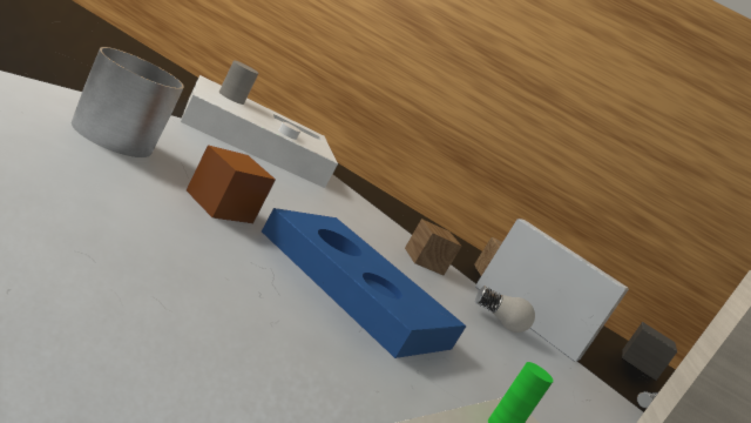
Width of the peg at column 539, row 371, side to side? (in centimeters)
1.2
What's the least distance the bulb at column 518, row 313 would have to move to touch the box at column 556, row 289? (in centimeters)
2.3
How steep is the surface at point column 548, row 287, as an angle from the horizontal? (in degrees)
90
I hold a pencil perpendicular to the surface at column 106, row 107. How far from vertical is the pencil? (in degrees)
89
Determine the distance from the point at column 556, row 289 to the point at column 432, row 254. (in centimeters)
9.1
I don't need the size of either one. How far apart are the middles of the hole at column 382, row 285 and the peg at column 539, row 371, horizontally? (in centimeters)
10.0
